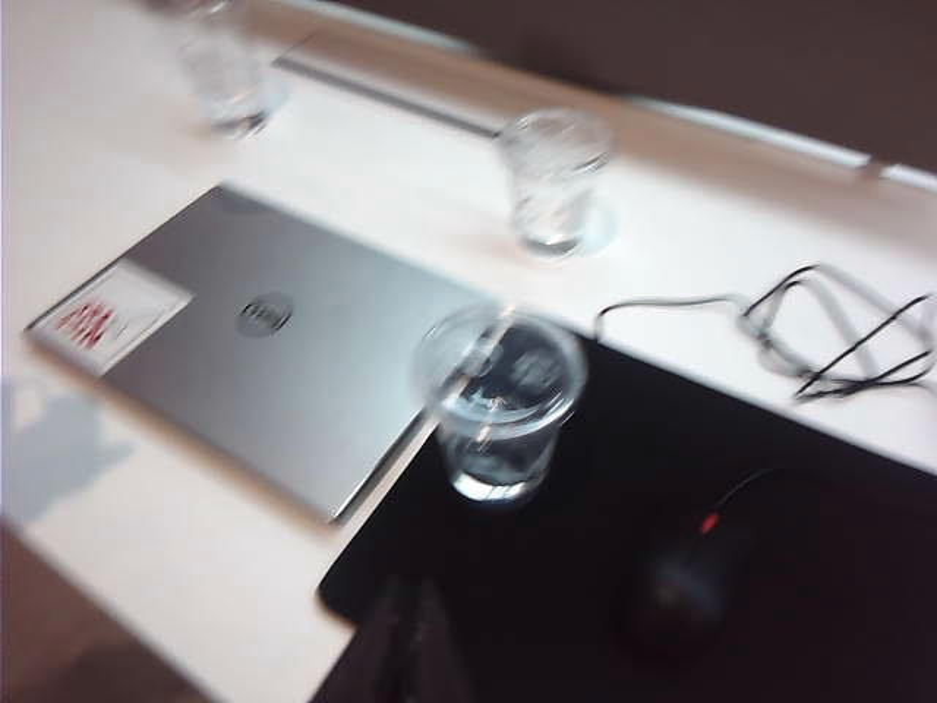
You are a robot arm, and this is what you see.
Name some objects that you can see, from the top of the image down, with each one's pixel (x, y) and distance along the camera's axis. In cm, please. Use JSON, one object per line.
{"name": "clear plastic cup", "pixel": [214, 49], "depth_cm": 66.3}
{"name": "clear plastic cup", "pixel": [554, 158], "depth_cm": 53.5}
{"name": "black cable", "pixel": [756, 318], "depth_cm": 55.8}
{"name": "silver laptop", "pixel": [286, 343], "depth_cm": 52.9}
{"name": "clear plastic cup", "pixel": [501, 384], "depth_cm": 36.7}
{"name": "black computer mouse", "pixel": [681, 595], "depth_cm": 38.2}
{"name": "black mouse pad", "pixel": [835, 598], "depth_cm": 40.6}

